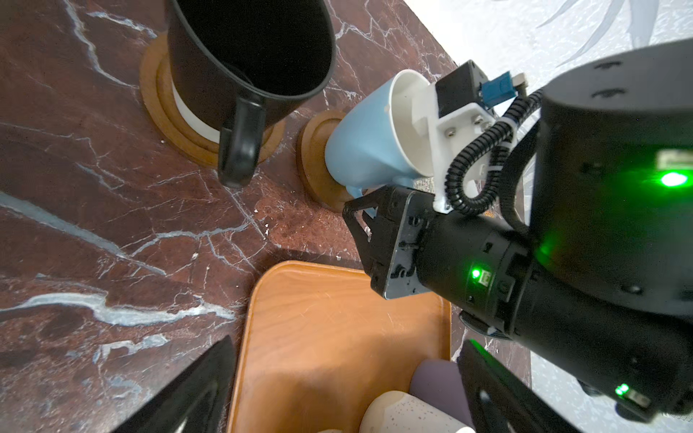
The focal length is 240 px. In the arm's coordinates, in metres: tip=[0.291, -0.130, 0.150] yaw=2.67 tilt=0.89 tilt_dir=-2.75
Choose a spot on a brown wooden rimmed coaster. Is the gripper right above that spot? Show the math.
Brown wooden rimmed coaster: pixel (200, 149)
Going straight down, the gripper lands at: (235, 305)
Offset right in the picture ~ -0.037 m
Offset up in the picture ~ 0.114 m
Picture right, in the arm's axes = (cos(yaw), sin(yaw)) = (cos(2.67), sin(2.67)) = (-0.891, 0.454)
Picture up, in the arm's axes = (-sin(yaw), cos(yaw)) = (-0.454, -0.891)
Move = offset right * picture right + offset up * picture up = -0.037 * (-0.891, 0.454) + 0.114 * (-0.454, -0.891) = (-0.019, -0.118) m
Target = tip + move = (0.291, -0.130) + (-0.019, -0.118) = (0.272, -0.248) m
Distance to move = sqrt((-0.019)**2 + (-0.118)**2) = 0.120 m
Lined up (within 0.02 m)? 0.120 >= 0.02, so no
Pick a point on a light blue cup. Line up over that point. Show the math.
Light blue cup: pixel (376, 151)
Going straight down, the gripper lands at: (235, 305)
Offset right in the picture ~ 0.074 m
Offset up in the picture ~ 0.115 m
Picture right, in the arm's axes = (cos(yaw), sin(yaw)) = (cos(2.67), sin(2.67)) = (-0.891, 0.454)
Picture up, in the arm's axes = (-sin(yaw), cos(yaw)) = (-0.454, -0.891)
Move = offset right * picture right + offset up * picture up = 0.074 * (-0.891, 0.454) + 0.115 * (-0.454, -0.891) = (-0.118, -0.069) m
Target = tip + move = (0.291, -0.130) + (-0.118, -0.069) = (0.173, -0.199) m
Distance to move = sqrt((-0.118)**2 + (-0.069)**2) = 0.137 m
Already lined up (within 0.02 m)? 0.137 >= 0.02, so no
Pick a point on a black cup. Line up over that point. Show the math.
Black cup: pixel (251, 39)
Going straight down, the gripper lands at: (235, 305)
Offset right in the picture ~ -0.016 m (measured in the arm's xy plane; from this camera angle, the point appears right of the landing spot)
Offset up in the picture ~ 0.187 m
Picture right, in the arm's axes = (cos(yaw), sin(yaw)) = (cos(2.67), sin(2.67)) = (-0.891, 0.454)
Picture up, in the arm's axes = (-sin(yaw), cos(yaw)) = (-0.454, -0.891)
Move = offset right * picture right + offset up * picture up = -0.016 * (-0.891, 0.454) + 0.187 * (-0.454, -0.891) = (-0.071, -0.174) m
Target = tip + move = (0.291, -0.130) + (-0.071, -0.174) = (0.220, -0.304) m
Distance to move = sqrt((-0.071)**2 + (-0.174)**2) = 0.188 m
Already lined up (within 0.02 m)? 0.188 >= 0.02, so no
